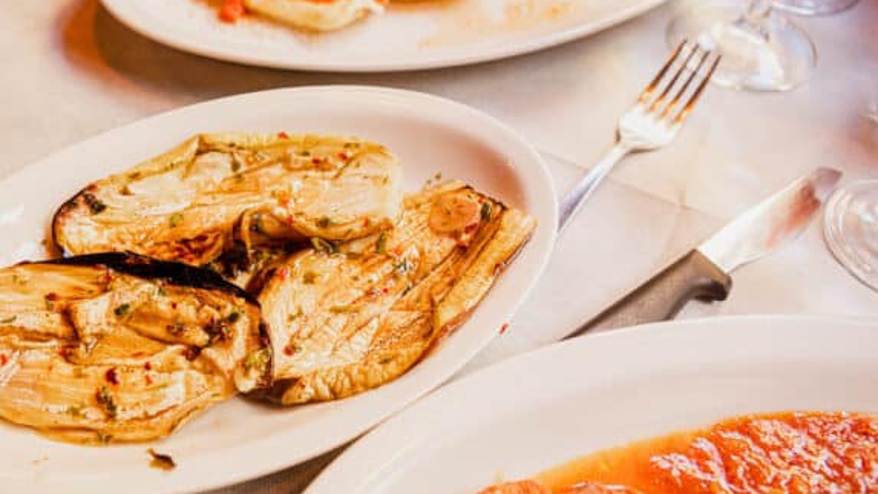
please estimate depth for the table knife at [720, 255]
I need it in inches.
About 20.9 inches
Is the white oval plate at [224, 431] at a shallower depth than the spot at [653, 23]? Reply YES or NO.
YES
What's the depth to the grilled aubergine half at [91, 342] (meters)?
About 0.464 meters
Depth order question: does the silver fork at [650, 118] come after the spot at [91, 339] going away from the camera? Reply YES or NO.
YES
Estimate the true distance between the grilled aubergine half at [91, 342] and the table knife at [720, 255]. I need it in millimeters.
About 265 millimeters
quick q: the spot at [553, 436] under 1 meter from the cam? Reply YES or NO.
YES
